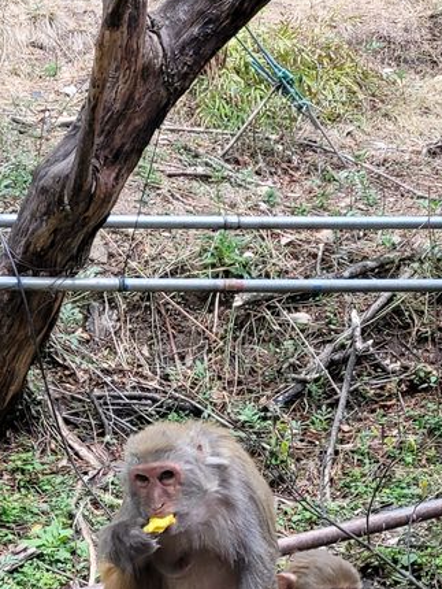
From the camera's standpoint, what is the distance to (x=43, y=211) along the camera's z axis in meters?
7.82

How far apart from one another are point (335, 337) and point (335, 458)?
112 centimetres

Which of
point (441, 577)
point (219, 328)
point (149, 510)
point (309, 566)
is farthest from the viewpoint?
point (219, 328)

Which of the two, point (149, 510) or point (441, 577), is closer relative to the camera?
point (149, 510)

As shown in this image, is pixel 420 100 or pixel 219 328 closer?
pixel 219 328

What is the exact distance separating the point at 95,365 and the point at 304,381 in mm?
1510

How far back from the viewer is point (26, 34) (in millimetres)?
12675

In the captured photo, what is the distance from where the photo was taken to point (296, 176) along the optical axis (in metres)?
11.5

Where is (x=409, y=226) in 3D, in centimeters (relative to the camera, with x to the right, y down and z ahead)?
(125, -45, 898)

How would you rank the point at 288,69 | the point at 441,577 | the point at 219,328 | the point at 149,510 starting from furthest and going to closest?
1. the point at 288,69
2. the point at 219,328
3. the point at 441,577
4. the point at 149,510

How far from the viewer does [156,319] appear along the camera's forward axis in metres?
10.1

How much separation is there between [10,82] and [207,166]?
2.11 m

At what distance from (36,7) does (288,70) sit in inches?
101

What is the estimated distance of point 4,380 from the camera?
8727 millimetres

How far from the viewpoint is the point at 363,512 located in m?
8.10

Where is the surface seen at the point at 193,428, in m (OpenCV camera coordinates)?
(-0.10, 0.48, 4.85)

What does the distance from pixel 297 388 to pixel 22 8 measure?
5.31 m

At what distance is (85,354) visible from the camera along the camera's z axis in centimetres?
973

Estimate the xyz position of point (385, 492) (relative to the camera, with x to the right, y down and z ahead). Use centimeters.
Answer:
(106, 127, 862)

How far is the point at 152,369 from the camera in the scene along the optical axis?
9746 mm

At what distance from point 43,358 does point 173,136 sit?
11.7 feet

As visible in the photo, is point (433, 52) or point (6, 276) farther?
point (433, 52)

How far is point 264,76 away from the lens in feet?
39.5
